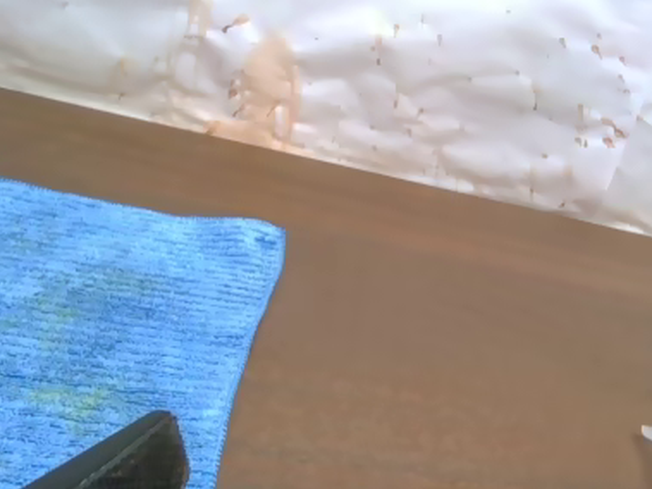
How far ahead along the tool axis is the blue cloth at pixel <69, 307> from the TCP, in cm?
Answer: 19.1
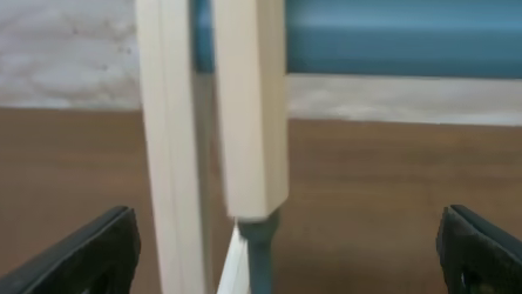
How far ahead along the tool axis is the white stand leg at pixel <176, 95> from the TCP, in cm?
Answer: 6.0
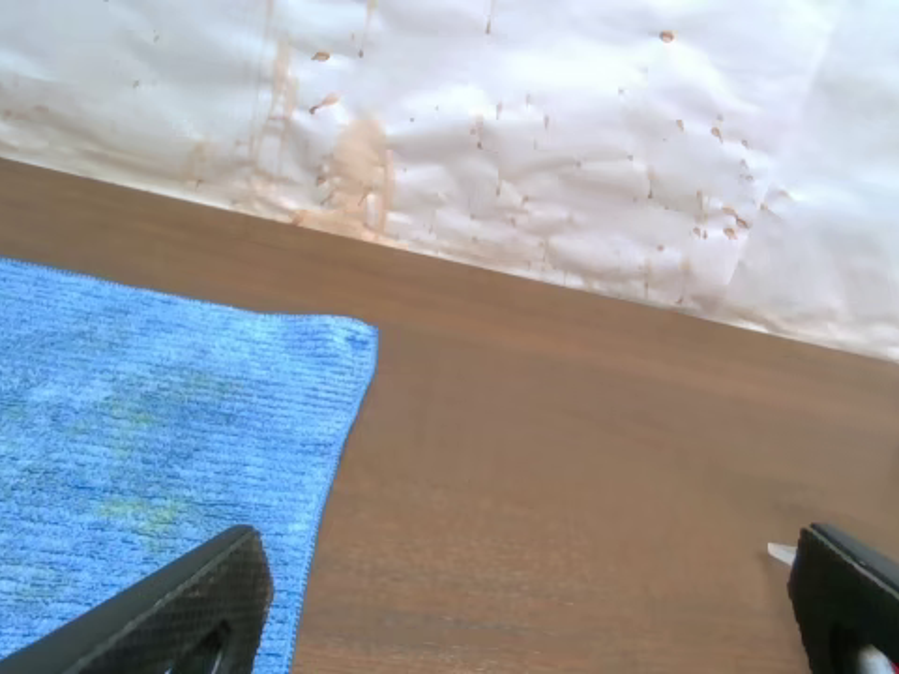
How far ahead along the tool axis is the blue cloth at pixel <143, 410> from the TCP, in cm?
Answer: 19.3
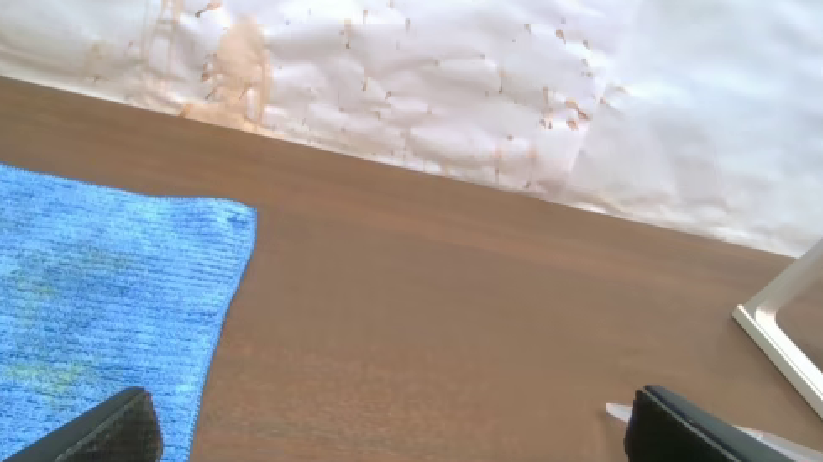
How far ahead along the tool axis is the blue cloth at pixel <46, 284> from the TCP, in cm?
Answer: 19.2
